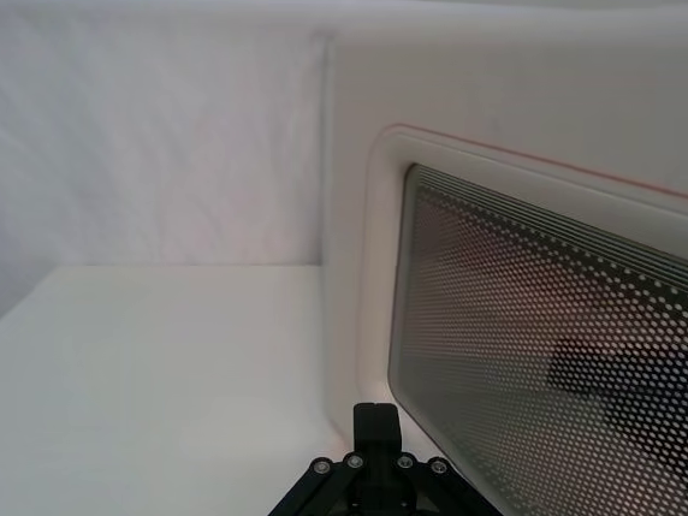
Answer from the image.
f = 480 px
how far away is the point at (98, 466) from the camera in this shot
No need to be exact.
Somewhere near 31 cm.
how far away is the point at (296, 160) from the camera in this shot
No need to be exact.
Somewhere near 53 cm.
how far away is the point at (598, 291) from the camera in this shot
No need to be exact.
Somewhere near 14 cm.
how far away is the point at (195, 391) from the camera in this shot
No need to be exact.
Somewhere near 38 cm.
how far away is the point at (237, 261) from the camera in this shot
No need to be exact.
Somewhere near 58 cm.
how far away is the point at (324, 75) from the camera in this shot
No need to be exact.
Somewhere near 49 cm.
